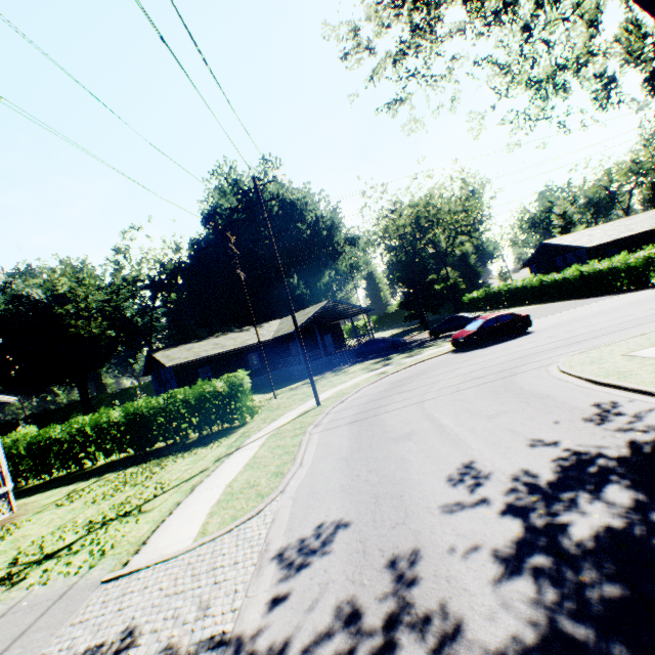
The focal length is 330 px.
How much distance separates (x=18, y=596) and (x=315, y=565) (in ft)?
22.1

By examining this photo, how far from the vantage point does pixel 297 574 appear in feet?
16.6

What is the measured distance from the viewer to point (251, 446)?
12.5 m

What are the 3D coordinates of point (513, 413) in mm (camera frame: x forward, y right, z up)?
(8820, 5003, -2329)

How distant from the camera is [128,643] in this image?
462 centimetres

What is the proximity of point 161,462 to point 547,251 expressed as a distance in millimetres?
45336

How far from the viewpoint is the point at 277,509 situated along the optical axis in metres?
7.30

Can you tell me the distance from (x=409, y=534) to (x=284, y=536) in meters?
2.41

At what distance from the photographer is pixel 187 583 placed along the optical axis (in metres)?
5.57

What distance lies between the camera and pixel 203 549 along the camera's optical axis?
6488mm

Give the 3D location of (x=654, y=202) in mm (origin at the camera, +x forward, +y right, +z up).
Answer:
(69125, 69017, 26462)

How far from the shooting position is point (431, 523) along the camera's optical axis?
17.6 ft

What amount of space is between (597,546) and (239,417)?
16334 mm

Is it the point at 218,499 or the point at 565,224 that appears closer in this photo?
the point at 218,499

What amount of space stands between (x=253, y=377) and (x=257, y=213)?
1121 inches

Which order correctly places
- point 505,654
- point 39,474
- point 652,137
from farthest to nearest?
point 652,137 → point 39,474 → point 505,654

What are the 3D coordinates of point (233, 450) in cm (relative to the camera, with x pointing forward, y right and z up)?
(1264, -361, -476)

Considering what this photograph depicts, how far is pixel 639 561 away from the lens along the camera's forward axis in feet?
12.3

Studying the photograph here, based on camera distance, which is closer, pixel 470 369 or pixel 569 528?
pixel 569 528

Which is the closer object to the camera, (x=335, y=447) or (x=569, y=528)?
(x=569, y=528)

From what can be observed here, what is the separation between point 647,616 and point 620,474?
2686mm

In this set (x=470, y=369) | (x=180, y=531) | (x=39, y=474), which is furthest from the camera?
(x=39, y=474)

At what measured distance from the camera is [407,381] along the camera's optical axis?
1647cm
